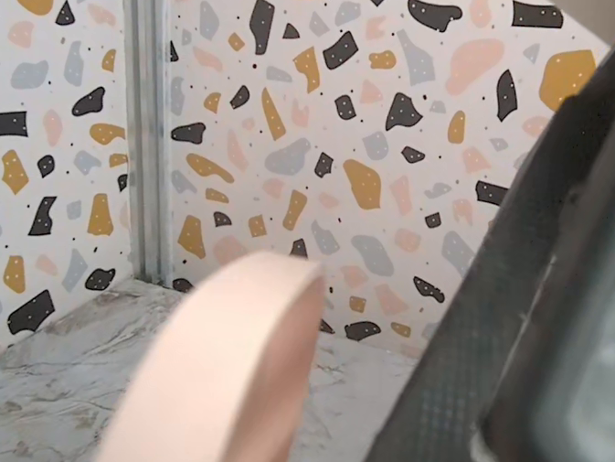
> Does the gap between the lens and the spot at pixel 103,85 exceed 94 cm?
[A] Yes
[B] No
[B]
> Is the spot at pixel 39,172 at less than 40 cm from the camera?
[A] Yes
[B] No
[B]
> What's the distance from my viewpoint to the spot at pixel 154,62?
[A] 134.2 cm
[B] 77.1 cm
[B]
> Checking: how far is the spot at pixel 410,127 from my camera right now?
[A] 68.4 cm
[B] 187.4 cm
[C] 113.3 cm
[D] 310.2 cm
[A]
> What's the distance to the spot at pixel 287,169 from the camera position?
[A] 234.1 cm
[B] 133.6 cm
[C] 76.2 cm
[C]
